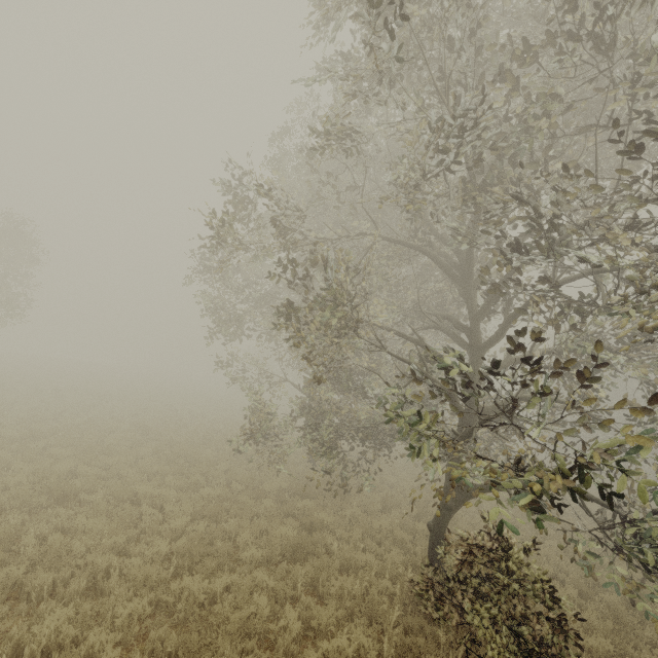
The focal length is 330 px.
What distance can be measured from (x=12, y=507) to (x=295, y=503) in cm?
752

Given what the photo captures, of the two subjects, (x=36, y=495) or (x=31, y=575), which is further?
(x=36, y=495)

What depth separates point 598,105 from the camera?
8688mm

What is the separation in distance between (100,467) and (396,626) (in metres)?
10.8

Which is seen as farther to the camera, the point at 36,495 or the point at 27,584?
the point at 36,495

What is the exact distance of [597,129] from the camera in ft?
17.5

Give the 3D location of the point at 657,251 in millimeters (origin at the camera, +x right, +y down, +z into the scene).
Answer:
(4052, -958, 4059)

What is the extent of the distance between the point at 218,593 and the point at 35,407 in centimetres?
1724

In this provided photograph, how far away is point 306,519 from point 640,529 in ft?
24.6

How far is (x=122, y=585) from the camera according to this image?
245 inches

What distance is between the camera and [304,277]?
7594mm

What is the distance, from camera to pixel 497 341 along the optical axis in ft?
27.9

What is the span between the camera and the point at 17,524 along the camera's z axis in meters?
7.29

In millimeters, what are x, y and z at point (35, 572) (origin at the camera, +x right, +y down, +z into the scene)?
(-5688, 4712, 6375)

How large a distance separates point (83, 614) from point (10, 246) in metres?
26.8

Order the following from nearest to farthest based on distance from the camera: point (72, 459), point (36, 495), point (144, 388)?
point (36, 495), point (72, 459), point (144, 388)

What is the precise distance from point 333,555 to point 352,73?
33.6 ft

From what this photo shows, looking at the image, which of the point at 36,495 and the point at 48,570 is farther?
the point at 36,495

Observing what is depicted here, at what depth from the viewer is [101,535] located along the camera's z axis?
7.43 m

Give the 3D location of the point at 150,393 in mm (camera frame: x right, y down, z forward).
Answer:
(-16257, 5856, 29984)

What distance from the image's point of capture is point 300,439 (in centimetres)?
1137

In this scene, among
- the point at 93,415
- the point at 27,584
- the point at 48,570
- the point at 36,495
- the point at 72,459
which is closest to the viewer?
the point at 27,584

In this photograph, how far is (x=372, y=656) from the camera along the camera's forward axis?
532 centimetres
